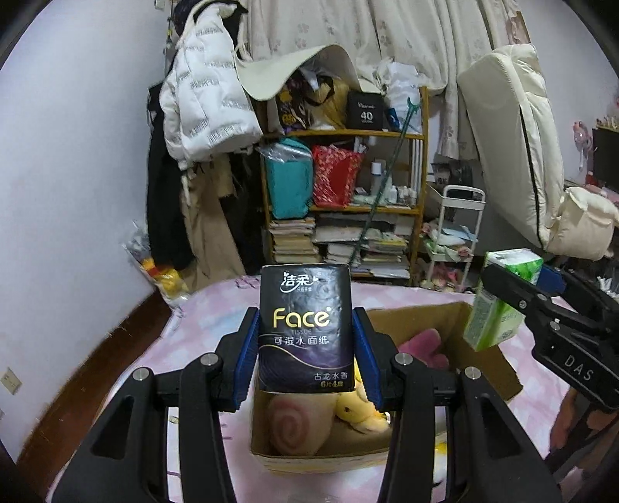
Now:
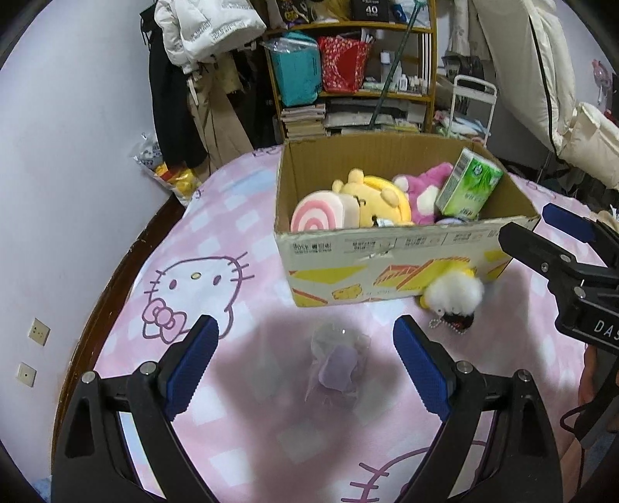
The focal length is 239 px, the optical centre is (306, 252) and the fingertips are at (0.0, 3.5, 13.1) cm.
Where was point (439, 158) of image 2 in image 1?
[425, 325]
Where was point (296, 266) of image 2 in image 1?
[271, 465]
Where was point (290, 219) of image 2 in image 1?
[266, 409]
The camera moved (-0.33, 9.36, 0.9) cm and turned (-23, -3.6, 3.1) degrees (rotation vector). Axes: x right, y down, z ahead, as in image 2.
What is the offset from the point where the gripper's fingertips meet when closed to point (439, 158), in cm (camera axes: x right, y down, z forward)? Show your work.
In image 1: (425, 325)
Lens distortion: too large to triangulate
Depth by eye ≈ 24.7 cm
Right of the camera ≈ 16.6 cm
Down from the camera ≈ -11.7 cm
Offset = (right, down, depth) - fingertips = (16.6, -11.7, 24.7) - (0.0, 3.5, 13.1) = (16.6, -15.2, 11.6) cm
Would closing now pinch that exact spot? no
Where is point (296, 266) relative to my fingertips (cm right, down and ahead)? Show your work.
In image 1: (271, 465)
Lens distortion: too large to triangulate
Depth by eye ≈ 17.7 cm
Right of the camera = (x - centre x) · depth / focal length = (296 - 306) · 17.7 / 239 = -0.7 cm
Down from the camera = (y - centre y) · depth / focal length = (266 - 252) · 17.7 / 239 = 1.0 cm
Offset = (right, down, depth) - fingertips = (-0.7, 1.0, 17.7) - (0.0, 3.5, 13.1) = (-0.7, -2.5, 4.6) cm
Would closing now pinch that exact spot? no
